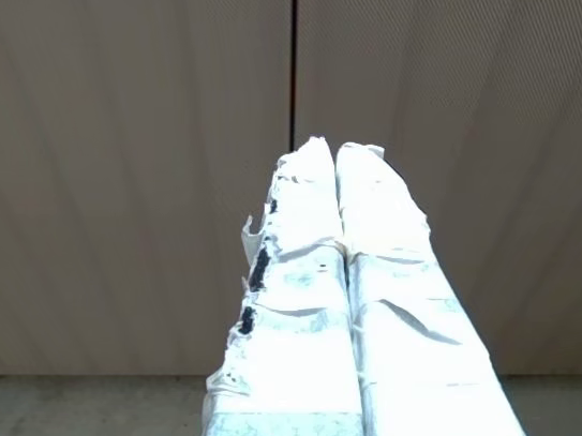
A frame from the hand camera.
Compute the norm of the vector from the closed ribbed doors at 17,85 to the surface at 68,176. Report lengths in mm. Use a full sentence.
Measured in 3D, the distance from the closed ribbed doors at 17,85 to the surface at 68,176 is 79 millimetres.

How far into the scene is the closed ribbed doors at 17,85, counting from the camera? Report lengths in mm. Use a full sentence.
The closed ribbed doors at 17,85 lies at roughly 355 millimetres from the camera.

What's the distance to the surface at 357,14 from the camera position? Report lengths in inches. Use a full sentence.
The range from the camera to the surface at 357,14 is 12.6 inches.

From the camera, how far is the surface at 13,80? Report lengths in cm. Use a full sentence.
The depth of the surface at 13,80 is 35.2 centimetres.

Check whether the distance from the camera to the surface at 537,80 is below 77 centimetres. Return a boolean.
true

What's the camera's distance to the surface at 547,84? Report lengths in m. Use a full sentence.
Relative to the camera, the surface at 547,84 sits at a depth of 0.361 metres.

